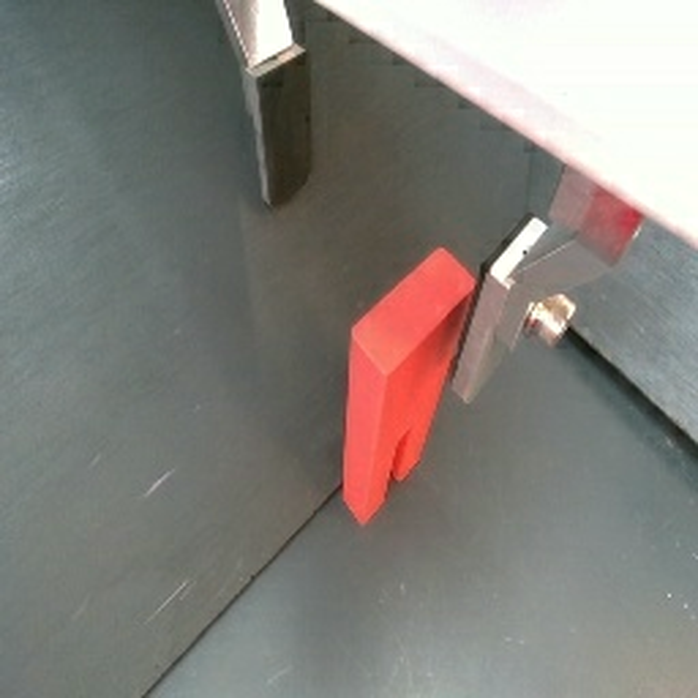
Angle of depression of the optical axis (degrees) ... 55°
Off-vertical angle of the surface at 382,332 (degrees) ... 89°
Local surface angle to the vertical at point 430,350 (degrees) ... 0°
